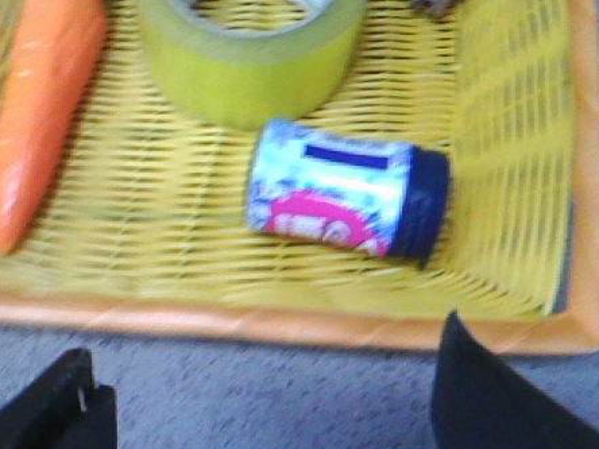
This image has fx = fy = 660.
<question>Where would the toy carrot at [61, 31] land, top or bottom, once the image is given a quarter-turn counterclockwise?</question>
<answer>bottom</answer>
<question>Stitching this image onto the left end of a panorama, would the toy carrot sit nearer the stitch line than the far edge?</question>
<answer>no</answer>
<question>Moving sideways, through which edge could the yellow basket at [142, 247] leave the frame only after the longer trip: right or left?</question>
<answer>right</answer>
